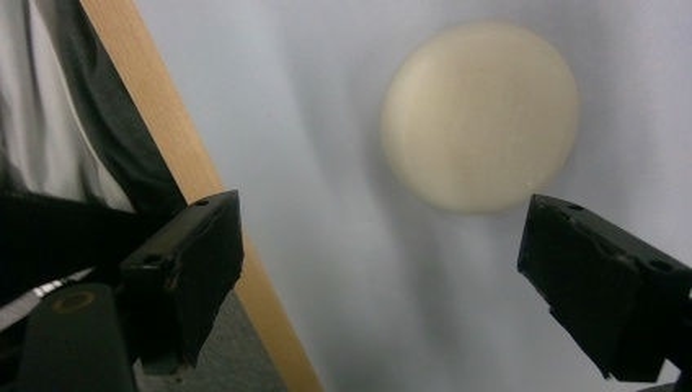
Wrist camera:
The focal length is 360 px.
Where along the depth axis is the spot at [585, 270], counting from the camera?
From where the picture was taken, the spot at [585, 270] is about 0.072 m away.
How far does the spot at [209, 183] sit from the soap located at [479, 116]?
A straight line from the soap located at [479, 116] to the spot at [209, 183] would be 0.137 m long.
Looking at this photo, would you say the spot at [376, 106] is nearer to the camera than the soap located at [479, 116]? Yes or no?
No.
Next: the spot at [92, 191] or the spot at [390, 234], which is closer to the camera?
Of the spot at [92, 191] and the spot at [390, 234], the one in front from the camera's view is the spot at [390, 234].
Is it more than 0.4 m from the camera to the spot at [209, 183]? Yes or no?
No.
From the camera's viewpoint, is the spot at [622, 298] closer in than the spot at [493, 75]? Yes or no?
Yes.
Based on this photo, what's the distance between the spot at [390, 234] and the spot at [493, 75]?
A straight line from the spot at [390, 234] to the spot at [493, 75] would be 0.084 m long.
